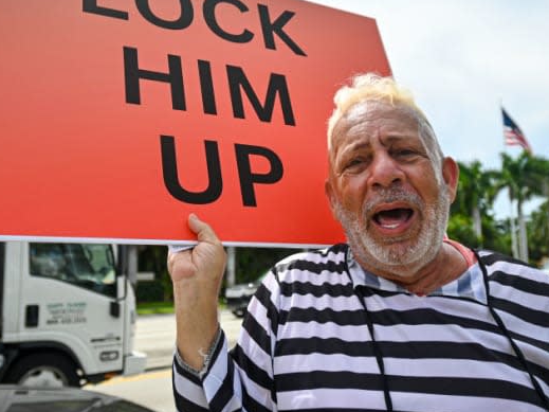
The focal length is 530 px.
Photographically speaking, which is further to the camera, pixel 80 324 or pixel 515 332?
pixel 80 324

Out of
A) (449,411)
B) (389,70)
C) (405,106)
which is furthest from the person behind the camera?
(389,70)

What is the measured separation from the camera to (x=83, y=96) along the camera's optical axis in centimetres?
125

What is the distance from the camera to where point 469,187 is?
33.5m

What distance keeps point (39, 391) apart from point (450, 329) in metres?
2.79

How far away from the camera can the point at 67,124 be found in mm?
1212

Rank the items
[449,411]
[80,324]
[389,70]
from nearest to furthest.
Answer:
1. [449,411]
2. [389,70]
3. [80,324]

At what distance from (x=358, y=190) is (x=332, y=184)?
0.42ft

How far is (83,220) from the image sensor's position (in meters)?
1.17

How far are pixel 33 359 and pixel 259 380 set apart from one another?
523cm

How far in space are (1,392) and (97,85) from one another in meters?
2.52

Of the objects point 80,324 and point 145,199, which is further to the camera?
point 80,324

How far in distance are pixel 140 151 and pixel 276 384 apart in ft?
2.09

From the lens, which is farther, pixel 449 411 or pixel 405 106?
pixel 405 106

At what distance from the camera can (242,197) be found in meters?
1.37

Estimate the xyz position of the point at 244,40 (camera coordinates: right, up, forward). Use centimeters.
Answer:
(-9, 49, 154)

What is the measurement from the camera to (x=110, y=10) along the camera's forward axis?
135 cm

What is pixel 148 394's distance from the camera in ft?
20.7

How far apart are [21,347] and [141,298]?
781 inches

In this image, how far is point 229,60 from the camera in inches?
58.4

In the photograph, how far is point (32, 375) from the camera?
558 cm

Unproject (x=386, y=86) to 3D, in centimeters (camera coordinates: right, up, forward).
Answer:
(30, 33, 146)

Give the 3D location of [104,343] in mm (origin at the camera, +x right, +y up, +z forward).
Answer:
(-1988, -1603, 6054)
